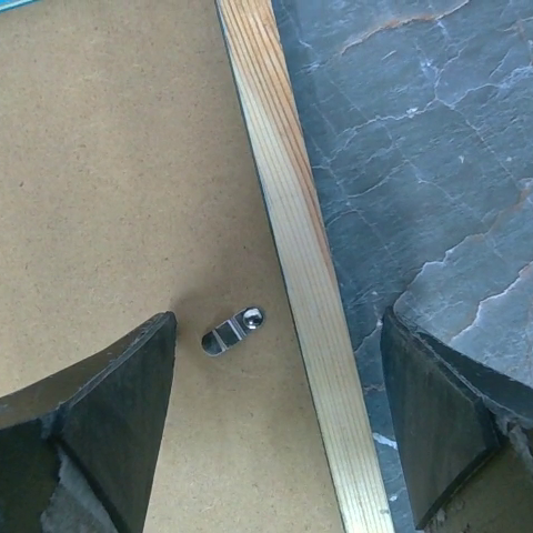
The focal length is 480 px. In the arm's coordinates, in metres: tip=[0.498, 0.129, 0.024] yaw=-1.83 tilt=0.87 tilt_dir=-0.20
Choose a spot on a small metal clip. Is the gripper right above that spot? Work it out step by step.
Small metal clip: at (231, 332)
Where the gripper would land: (280, 318)
Gap right in the image: about -0.016 m
Gap up in the image: about -0.004 m
Image right, in the arm's axes = (cos(yaw), sin(yaw)) = (cos(-1.83), sin(-1.83)) = (-0.256, -0.967)
Image up, in the arm's axes = (-sin(yaw), cos(yaw)) = (0.967, -0.256)
Move = gap right * image right + gap up * image up = -0.016 * (-0.256, -0.967) + (-0.004) * (0.967, -0.256) = (0.000, 0.016) m
New position = tip + move = (0.498, 0.129) + (0.000, 0.016) = (0.498, 0.145) m
Distance to move = sqrt(0.000^2 + 0.016^2) = 0.016 m
Lined up (within 0.02 m)? 0.016 < 0.02, so yes
